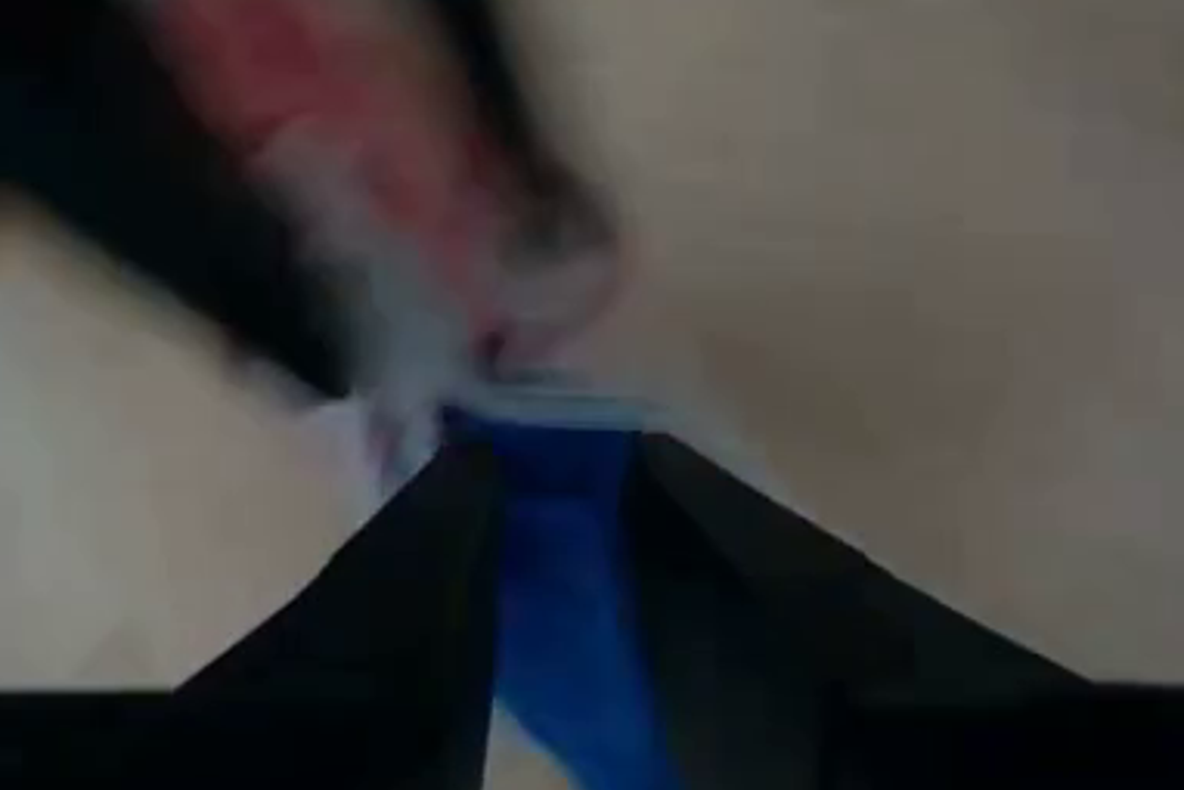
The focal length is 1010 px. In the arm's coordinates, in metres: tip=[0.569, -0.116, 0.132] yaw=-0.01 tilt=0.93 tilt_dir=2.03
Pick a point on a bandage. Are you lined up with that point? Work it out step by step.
Bandage: pixel (562, 590)
Going straight down, the gripper lands at: (567, 477)
Error right in the image ≈ -0.002 m
Error up in the image ≈ -0.012 m
Image right, in the arm's axes = (cos(yaw), sin(yaw)) = (cos(-0.01), sin(-0.01)) = (1.000, -0.010)
Image up, in the arm's axes = (-sin(yaw), cos(yaw)) = (0.010, 1.000)
Move = error right × image right + error up × image up = -0.002 × (1.000, -0.010) + (-0.012) × (0.010, 1.000) = (-0.002, -0.012) m
New position = tip + move = (0.569, -0.116) + (-0.002, -0.012) = (0.567, -0.128) m
Distance to move = √((-0.002)² + (-0.012)²) = 0.012 m
Lined up (within 0.02 m)? 0.012 < 0.02, so yes
